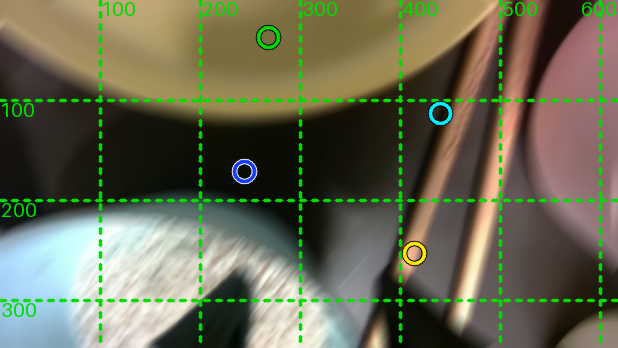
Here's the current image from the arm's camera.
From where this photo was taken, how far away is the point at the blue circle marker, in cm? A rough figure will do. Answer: Its depth is about 11cm.
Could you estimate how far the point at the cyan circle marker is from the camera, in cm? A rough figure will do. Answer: It's about 11cm away.
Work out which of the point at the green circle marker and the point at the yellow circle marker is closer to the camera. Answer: The point at the green circle marker, I think.
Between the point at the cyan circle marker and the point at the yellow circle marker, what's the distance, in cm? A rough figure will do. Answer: I get 5cm.
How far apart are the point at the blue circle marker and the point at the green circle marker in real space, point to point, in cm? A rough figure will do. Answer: Best guess: 5cm.
